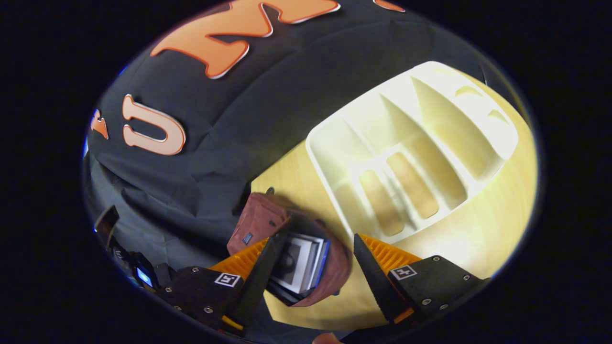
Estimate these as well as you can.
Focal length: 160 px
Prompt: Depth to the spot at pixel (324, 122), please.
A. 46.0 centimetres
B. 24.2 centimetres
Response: B

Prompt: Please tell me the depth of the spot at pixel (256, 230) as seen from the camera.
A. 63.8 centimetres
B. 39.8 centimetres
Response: B

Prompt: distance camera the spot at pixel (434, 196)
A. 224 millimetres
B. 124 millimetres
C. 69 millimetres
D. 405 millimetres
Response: A

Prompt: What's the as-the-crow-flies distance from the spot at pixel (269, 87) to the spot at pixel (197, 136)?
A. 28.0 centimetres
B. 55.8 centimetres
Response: A

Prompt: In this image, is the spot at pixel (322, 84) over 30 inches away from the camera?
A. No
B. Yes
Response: A

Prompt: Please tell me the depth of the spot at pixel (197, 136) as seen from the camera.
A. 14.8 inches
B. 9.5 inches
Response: A

